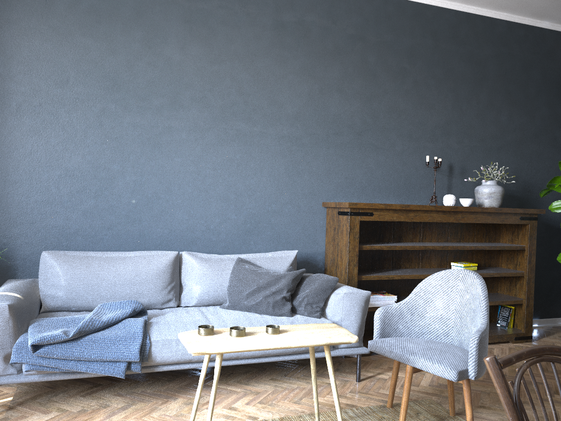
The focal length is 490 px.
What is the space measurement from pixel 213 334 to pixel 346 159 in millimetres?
2319

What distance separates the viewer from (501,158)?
462cm

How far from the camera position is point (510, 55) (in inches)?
182

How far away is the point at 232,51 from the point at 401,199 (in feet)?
6.23

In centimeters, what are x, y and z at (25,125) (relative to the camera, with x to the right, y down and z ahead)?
(-170, -62, 325)

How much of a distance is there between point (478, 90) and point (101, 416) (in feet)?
13.3

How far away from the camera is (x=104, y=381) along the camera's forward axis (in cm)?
303

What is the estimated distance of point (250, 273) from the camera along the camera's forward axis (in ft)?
10.6

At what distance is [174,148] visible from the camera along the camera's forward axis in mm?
3583

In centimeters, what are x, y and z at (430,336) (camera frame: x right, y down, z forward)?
(84, 67, 273)

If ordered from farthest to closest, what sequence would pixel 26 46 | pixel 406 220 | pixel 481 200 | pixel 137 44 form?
pixel 481 200 > pixel 406 220 > pixel 137 44 > pixel 26 46

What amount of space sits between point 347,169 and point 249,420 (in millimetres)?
2242

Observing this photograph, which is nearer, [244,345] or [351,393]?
[244,345]

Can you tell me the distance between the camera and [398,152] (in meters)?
4.24

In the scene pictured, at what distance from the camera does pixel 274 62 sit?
3824 millimetres

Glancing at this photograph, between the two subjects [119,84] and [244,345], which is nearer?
[244,345]

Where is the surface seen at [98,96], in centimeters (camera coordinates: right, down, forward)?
(-127, -85, 339)

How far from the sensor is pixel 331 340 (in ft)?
7.01

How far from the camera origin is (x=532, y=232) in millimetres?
4232

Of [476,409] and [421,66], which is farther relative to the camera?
[421,66]

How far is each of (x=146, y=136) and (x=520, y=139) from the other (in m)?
3.50

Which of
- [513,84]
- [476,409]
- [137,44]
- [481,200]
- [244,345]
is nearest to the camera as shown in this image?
[244,345]

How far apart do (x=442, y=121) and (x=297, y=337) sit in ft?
9.75
